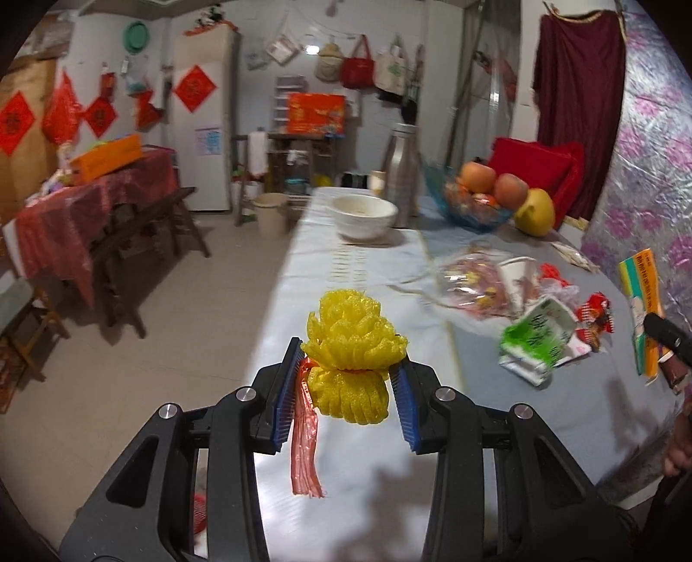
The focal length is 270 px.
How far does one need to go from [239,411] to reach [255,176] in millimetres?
2139

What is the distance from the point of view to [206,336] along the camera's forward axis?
1.127 m

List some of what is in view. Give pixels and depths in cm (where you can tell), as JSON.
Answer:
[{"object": "clear plastic bag", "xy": [467, 281]}, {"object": "table", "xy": [359, 268], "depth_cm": 39.3}, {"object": "white bowl", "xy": [363, 214]}, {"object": "yellow foam net", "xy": [353, 346]}, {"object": "yellow pomelo", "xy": [534, 212], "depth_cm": 54.6}, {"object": "red snack packet", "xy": [597, 314]}]

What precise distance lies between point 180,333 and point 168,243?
969 mm

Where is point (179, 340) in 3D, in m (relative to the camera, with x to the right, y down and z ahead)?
(-0.806, 0.311, 1.070)

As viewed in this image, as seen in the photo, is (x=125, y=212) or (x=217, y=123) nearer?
(x=125, y=212)

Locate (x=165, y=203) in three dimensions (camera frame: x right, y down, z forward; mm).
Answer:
(-1070, -429, 1263)

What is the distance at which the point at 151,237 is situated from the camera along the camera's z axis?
1598 millimetres

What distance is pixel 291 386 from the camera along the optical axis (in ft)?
0.302

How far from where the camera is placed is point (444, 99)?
179.8cm

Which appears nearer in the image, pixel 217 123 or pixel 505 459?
pixel 505 459

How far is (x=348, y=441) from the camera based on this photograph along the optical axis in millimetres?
185

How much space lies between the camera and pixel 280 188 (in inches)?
81.88

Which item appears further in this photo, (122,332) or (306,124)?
(306,124)

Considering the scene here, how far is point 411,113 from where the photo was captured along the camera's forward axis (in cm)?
197.1

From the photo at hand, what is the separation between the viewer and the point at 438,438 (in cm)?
6.2

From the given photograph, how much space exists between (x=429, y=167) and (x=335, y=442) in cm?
56.7

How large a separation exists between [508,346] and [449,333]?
7.5cm
